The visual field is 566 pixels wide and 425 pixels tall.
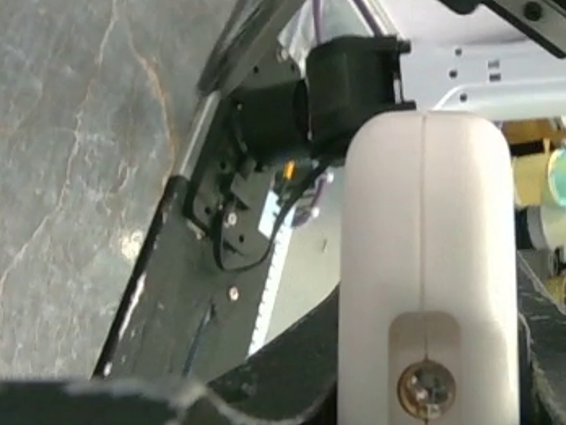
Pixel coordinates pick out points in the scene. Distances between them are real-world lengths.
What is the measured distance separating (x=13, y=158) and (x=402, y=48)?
25.2 cm

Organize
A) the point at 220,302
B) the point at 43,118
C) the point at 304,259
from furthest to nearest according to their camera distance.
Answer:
the point at 304,259, the point at 220,302, the point at 43,118

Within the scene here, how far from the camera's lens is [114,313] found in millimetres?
464

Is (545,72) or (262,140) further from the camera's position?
(262,140)

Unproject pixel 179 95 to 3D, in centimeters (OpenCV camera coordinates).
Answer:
(-7.2, -8.6, 53.6)

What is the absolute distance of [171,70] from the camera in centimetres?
53.3

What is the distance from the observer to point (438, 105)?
1.562 ft

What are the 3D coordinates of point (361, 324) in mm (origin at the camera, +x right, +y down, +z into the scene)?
(7, 10, 62)

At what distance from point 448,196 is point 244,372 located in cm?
3.5

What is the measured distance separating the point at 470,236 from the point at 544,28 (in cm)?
14.4

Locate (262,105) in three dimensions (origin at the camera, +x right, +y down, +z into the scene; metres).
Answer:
(-0.014, -0.084, 0.557)

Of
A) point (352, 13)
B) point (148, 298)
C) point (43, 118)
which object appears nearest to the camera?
point (43, 118)

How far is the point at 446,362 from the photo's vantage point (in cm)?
6.0

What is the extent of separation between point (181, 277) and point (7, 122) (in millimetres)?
150

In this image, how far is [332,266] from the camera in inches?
26.27

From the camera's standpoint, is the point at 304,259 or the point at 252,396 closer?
the point at 252,396

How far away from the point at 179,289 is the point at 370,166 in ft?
1.477

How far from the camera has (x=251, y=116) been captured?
0.560 metres

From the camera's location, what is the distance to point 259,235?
578 mm

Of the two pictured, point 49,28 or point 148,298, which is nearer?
point 49,28

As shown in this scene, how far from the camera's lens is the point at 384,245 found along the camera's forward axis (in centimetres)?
6.3

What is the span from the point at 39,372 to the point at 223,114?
0.229 metres

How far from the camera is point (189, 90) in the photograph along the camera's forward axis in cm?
54.5
